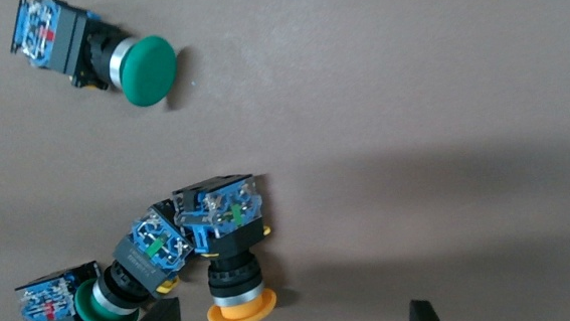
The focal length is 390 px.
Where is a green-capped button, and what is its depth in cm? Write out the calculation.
Pixel: (148, 65)
Endpoints: (125, 93), (171, 48)
Span in the image = √((171 - 125)² + (93 - 48)²) = 64 px
Real span ≈ 3.4 cm
Depth = focal length × real span / span in the image = 390 × 3.4 / 64 = 20.7 cm
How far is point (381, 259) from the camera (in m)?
0.226
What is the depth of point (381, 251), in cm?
22.5
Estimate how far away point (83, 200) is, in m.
0.247
